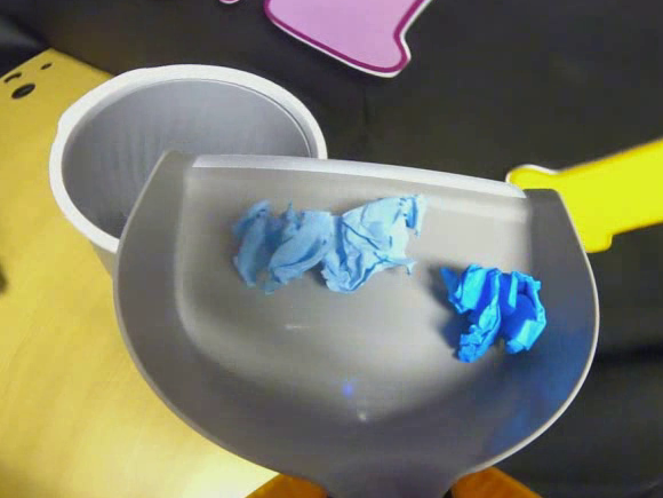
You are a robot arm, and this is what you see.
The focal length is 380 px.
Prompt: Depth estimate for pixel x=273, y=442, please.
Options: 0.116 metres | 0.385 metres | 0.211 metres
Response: 0.116 metres

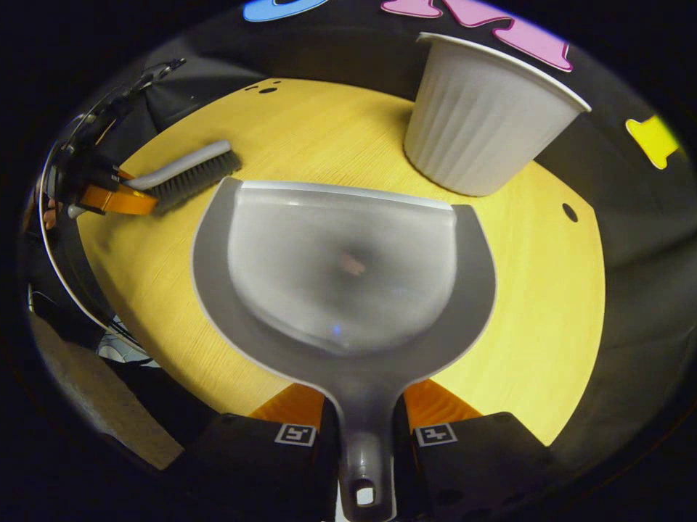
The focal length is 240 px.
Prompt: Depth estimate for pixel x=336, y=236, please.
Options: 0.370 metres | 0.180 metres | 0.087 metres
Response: 0.180 metres

